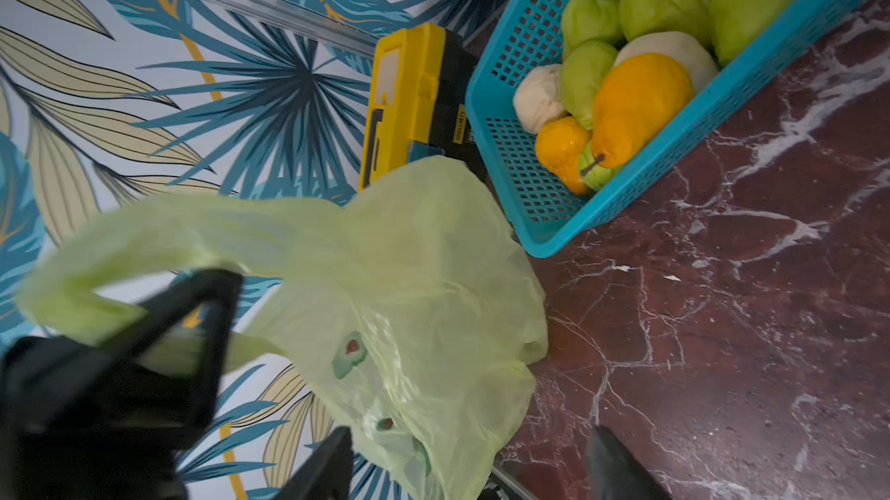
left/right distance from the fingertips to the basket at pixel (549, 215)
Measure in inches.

Right: 3.6 inches

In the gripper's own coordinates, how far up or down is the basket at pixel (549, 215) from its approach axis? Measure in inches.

Down: 1.8 inches

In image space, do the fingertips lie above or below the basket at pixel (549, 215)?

Below

